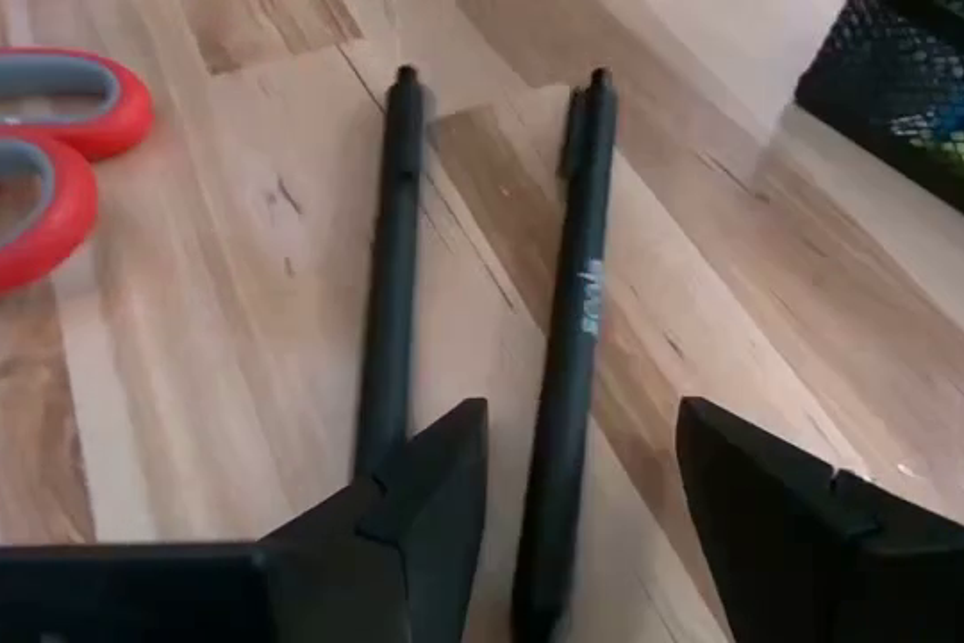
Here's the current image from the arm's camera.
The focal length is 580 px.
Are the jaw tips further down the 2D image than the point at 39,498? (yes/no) No.
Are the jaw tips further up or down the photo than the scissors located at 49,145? Down.
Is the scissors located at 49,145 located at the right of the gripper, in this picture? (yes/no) No.
